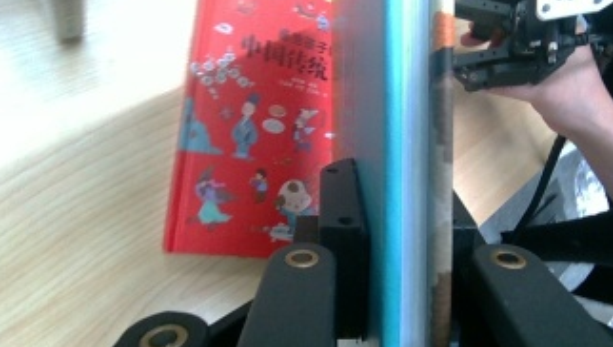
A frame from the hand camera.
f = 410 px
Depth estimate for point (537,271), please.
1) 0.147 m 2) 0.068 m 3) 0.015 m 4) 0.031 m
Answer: 2) 0.068 m
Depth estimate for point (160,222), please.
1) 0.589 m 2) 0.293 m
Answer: 2) 0.293 m
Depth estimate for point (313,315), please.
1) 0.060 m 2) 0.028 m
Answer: 1) 0.060 m
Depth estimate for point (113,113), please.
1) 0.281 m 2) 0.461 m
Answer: 1) 0.281 m
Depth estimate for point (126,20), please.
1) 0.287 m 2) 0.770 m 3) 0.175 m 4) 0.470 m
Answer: 1) 0.287 m
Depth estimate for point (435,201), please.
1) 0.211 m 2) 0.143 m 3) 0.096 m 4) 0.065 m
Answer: 4) 0.065 m
